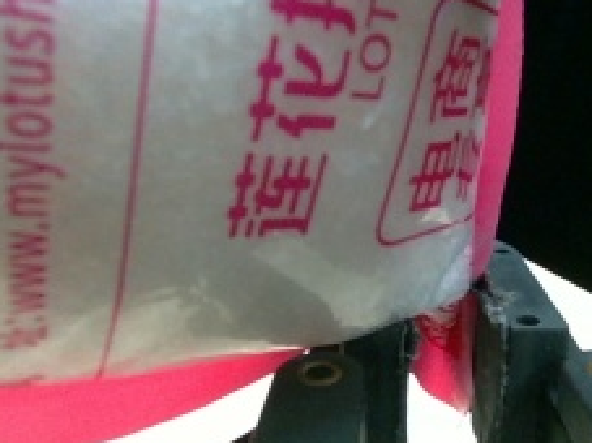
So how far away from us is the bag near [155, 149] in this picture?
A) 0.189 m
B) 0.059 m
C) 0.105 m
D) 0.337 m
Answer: B
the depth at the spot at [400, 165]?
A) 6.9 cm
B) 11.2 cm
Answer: A
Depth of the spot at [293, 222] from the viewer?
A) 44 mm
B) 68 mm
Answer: B
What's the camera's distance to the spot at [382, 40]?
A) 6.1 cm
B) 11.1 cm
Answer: A
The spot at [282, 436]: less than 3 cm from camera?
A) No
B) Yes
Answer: A
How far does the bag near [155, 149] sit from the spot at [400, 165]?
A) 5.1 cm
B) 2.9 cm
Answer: B
